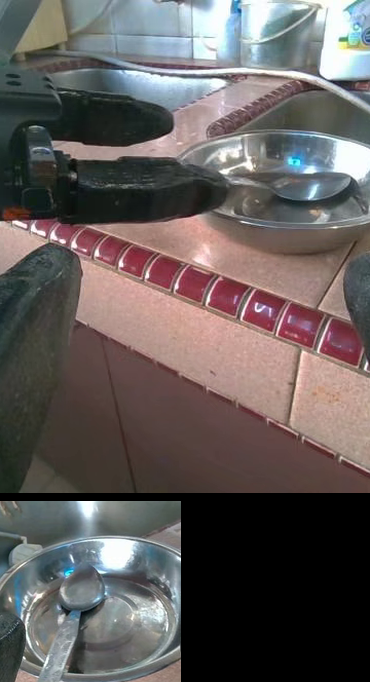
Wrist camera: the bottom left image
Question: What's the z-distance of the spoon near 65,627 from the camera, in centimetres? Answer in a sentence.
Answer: The distance from the camera to the spoon near 65,627 is 15.9 cm.

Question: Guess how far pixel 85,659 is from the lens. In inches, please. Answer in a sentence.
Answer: From the lens, pixel 85,659 is about 6.4 in away.

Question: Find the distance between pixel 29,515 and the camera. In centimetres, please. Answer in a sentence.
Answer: The camera sees pixel 29,515 at a depth of 54.5 cm.

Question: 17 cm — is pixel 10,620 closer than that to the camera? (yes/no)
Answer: yes

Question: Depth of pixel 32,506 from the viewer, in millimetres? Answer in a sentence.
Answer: The z-distance from the camera to pixel 32,506 is 541 mm.

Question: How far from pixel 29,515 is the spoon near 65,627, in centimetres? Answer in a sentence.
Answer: As the crow flies, the spoon near 65,627 to pixel 29,515 is 44.2 cm.

